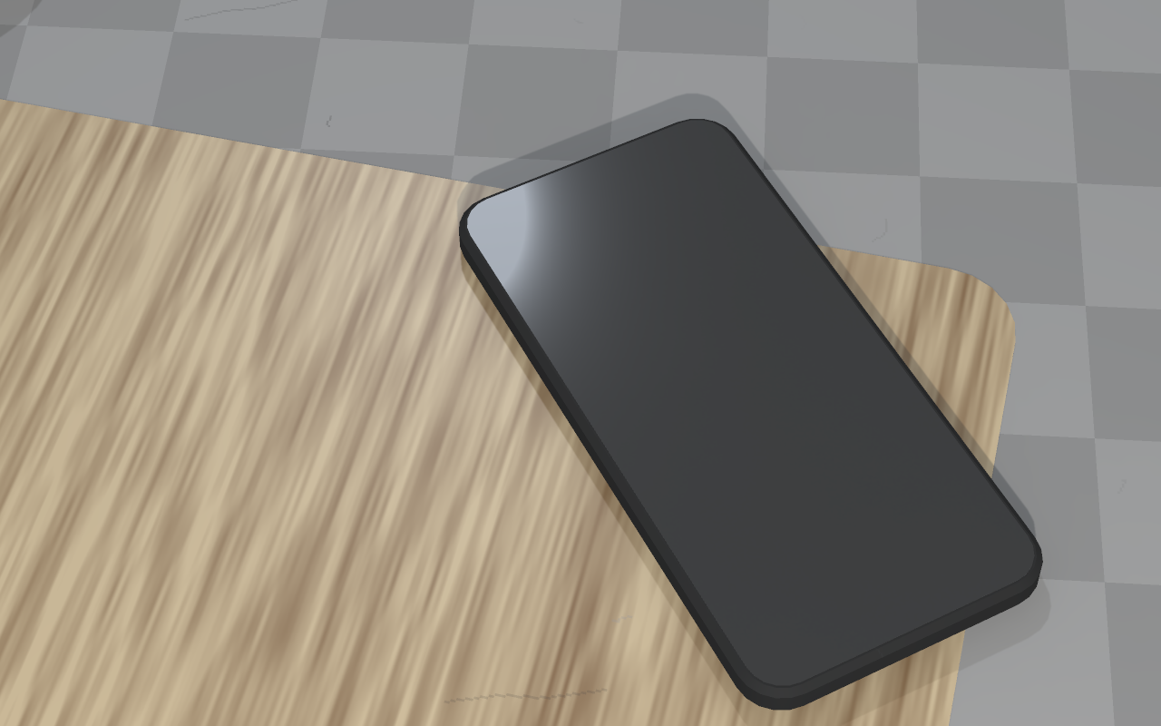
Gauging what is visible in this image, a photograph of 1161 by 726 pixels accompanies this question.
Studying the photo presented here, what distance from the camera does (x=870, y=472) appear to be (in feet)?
1.763

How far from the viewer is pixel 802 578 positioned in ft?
1.710

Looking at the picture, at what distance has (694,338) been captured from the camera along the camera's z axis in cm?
55.9

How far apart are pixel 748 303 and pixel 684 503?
0.056m

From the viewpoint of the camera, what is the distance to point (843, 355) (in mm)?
556

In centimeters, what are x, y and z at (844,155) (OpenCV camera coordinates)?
(6.4, -5.0, 60.3)

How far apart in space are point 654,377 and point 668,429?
0.015 metres

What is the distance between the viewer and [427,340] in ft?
1.871

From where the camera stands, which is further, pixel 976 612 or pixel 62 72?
pixel 62 72

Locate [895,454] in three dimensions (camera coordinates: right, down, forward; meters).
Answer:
(0.068, 0.020, 0.540)

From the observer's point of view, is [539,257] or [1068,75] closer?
[539,257]

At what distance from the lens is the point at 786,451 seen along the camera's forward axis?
0.541 m

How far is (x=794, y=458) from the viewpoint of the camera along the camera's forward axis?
0.540 m

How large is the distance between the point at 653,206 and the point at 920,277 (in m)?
0.064

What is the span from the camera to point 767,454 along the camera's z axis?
540mm

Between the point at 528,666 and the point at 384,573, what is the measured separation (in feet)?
0.127
